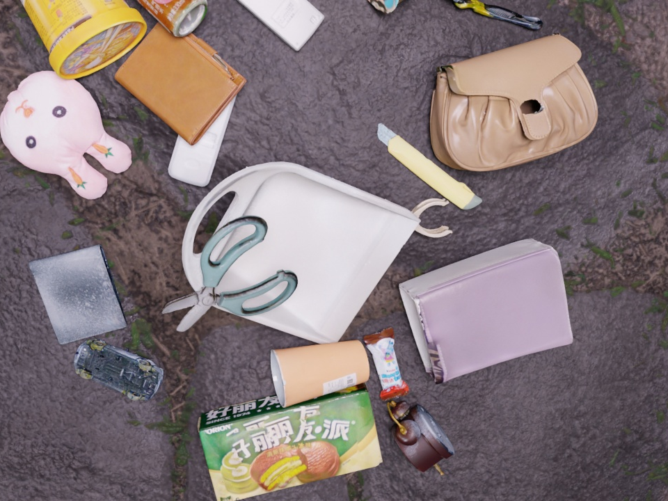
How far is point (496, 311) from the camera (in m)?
0.810
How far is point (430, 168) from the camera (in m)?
0.843
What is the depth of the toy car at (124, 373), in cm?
86.4
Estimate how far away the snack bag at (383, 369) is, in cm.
90.1
